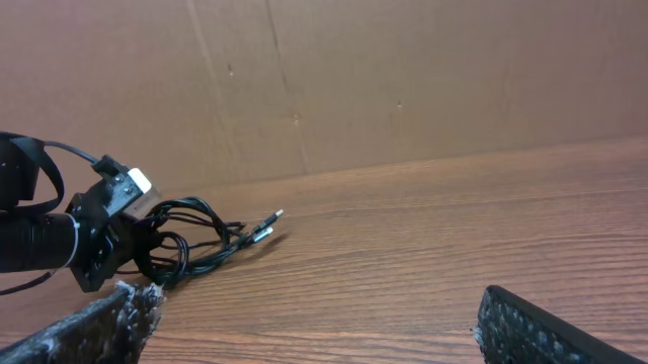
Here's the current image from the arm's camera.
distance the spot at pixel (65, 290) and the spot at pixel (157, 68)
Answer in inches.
~16.1 inches

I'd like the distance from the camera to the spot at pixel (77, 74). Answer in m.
~0.658 metres

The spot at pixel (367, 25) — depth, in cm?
~53.1 centimetres

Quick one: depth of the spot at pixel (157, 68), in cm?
~62.3 centimetres

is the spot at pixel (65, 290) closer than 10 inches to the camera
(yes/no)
No

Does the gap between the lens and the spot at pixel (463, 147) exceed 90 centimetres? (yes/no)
No

